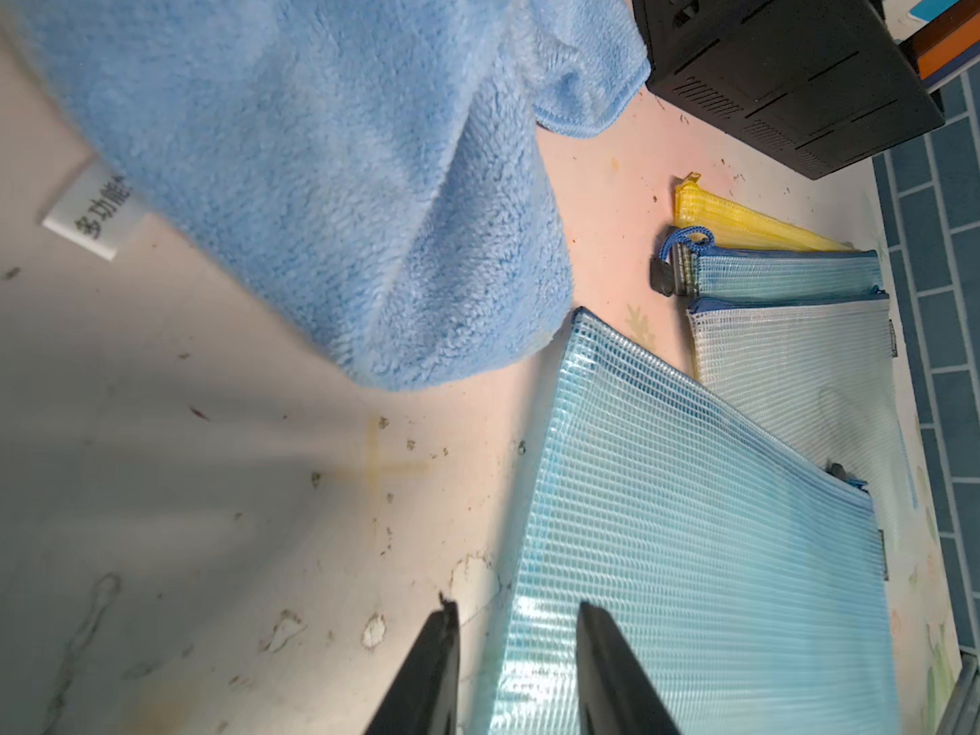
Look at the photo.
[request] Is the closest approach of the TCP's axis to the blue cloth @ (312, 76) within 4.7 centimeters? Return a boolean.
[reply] False
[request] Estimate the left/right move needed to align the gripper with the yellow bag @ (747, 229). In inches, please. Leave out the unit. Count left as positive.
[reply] -5.8
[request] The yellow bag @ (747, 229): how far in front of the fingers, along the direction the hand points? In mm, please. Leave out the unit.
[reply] 235
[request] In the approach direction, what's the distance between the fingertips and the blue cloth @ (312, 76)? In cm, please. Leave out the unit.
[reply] 6.3
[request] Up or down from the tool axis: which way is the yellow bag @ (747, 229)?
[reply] up
